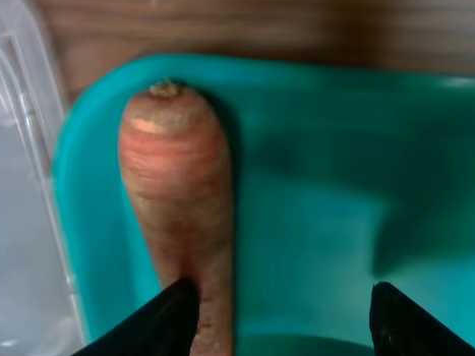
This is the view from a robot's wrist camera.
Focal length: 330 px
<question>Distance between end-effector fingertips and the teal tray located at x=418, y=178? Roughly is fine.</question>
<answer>around 5 centimetres</answer>
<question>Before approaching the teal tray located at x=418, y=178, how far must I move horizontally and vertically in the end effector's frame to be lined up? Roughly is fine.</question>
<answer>4 centimetres right / 3 centimetres up</answer>
